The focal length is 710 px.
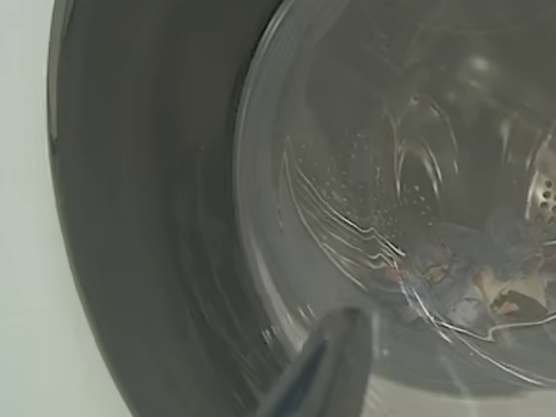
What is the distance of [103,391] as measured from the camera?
48.1 centimetres

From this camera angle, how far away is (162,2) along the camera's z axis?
1.156 ft

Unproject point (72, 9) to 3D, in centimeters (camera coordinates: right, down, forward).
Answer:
(-9.0, -9.2, 36.8)

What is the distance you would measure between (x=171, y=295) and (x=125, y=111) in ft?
0.334

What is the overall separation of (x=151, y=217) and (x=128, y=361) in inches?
3.42

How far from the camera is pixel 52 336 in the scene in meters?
0.473

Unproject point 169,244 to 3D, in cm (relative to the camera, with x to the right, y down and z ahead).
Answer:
(-5.3, 1.9, 40.8)

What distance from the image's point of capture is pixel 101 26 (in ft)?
1.201

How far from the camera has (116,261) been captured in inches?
16.32

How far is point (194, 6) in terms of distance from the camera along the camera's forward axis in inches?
13.74

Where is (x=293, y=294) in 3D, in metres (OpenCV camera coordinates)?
(0.010, 0.051, 0.436)

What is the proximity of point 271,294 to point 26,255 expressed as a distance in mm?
134

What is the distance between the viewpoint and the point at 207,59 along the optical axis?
0.364m

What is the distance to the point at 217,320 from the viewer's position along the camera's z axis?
0.421 meters

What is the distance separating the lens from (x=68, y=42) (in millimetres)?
377
